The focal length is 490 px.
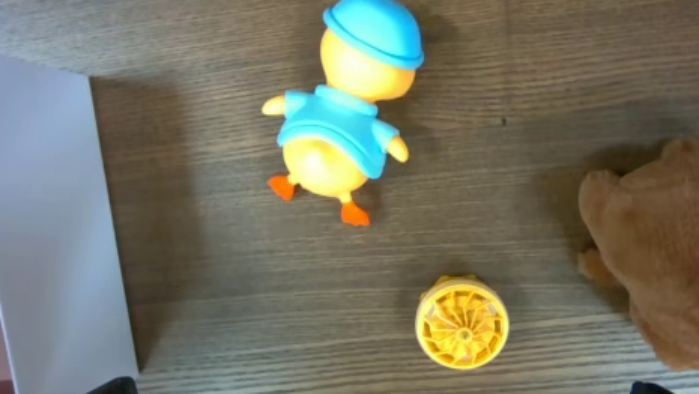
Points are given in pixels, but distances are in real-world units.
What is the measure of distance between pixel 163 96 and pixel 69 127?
5.2 centimetres

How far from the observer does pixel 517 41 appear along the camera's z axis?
270 mm

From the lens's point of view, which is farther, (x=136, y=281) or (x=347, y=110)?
(x=136, y=281)

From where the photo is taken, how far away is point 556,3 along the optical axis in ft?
0.870

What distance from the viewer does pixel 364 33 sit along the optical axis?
23.5cm

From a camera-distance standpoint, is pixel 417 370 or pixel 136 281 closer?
pixel 417 370

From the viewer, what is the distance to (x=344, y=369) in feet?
0.982

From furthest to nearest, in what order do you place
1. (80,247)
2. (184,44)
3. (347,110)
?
(184,44) > (80,247) > (347,110)

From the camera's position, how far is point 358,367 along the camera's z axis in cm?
29.8

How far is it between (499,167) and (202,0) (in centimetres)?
19.6

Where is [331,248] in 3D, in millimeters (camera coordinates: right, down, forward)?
(-10, 31, 294)

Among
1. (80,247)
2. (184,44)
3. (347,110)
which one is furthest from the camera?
(184,44)

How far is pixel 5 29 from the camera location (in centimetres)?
31.1

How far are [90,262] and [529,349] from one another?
0.260 meters

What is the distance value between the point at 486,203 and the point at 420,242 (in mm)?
45

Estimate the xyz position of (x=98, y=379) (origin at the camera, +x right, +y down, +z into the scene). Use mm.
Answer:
(-139, 102, 276)

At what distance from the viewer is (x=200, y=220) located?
30.4cm

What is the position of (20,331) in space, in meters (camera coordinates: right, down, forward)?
(-0.149, 0.061, 0.228)

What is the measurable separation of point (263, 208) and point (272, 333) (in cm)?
7.8

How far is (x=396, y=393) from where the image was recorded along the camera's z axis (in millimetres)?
296

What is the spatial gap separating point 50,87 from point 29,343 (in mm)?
132

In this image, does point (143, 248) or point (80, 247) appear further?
point (143, 248)

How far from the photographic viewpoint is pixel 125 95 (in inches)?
11.96
